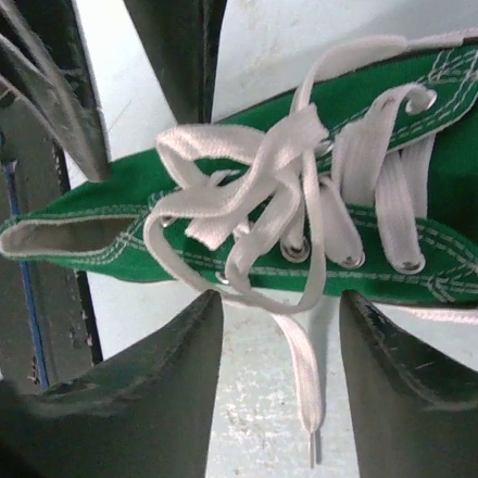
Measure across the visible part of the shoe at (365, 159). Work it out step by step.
Real size ≈ 9.4 cm
Endpoints: (335, 49), (407, 307)
Size in pixels = √((407 − 335)² + (307 − 49)²) = 268 px
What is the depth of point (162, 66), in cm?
15.3
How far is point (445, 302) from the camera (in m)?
0.144
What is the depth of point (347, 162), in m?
0.138
